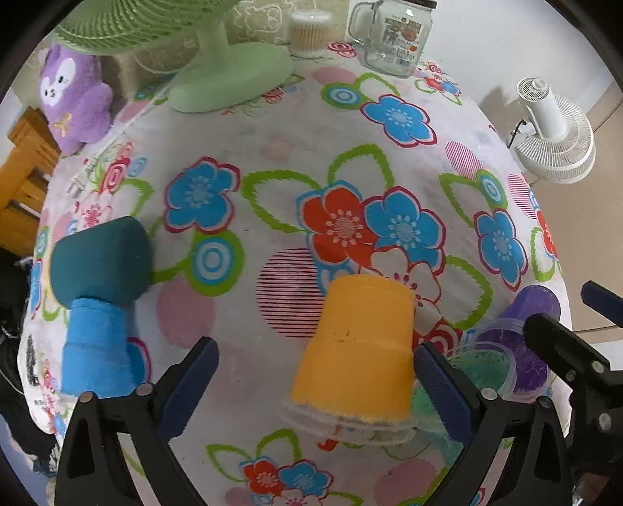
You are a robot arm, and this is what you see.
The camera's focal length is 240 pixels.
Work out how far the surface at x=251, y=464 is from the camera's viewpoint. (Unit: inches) 5.3 inches.
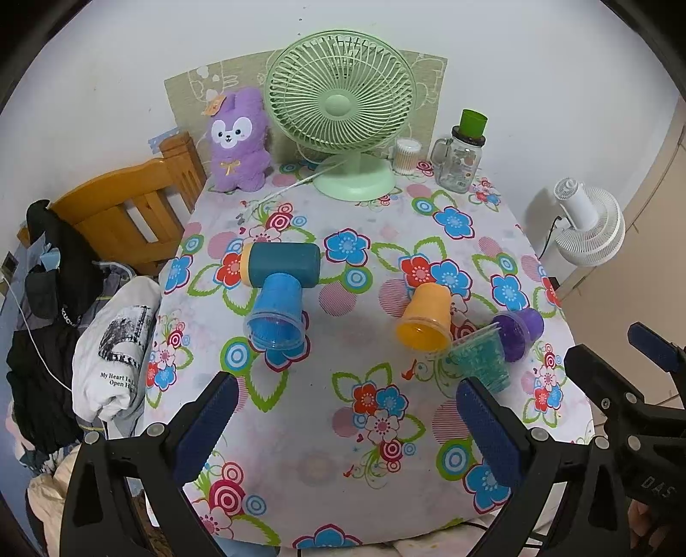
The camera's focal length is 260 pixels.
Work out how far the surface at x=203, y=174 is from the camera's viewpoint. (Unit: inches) 20.8 inches.
